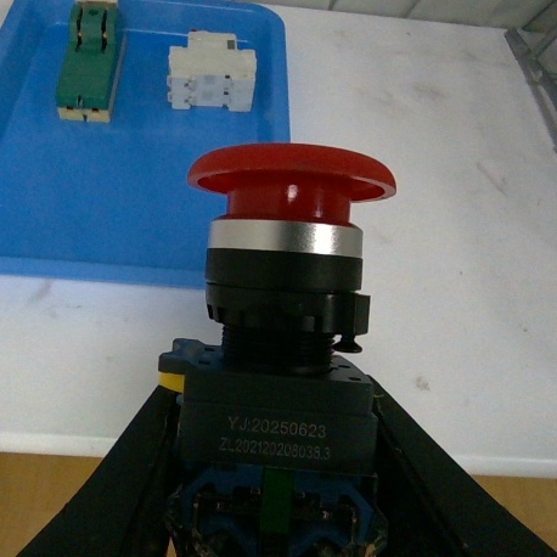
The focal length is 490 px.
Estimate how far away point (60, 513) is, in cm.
6.3
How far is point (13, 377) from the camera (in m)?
0.31
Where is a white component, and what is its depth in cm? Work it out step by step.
Position in the image: (212, 73)
Endpoints: (169, 69), (256, 72)
Span in pixels = sqrt((256 - 169)^2 + (72 - 69)^2) = 87 px
Real span: about 7.5 cm
Depth = focal length * real span / span in pixels = 490 * 7.5 / 87 = 42.2 cm
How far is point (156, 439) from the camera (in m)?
0.07
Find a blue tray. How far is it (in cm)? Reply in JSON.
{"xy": [41, 195], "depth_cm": 38.4}
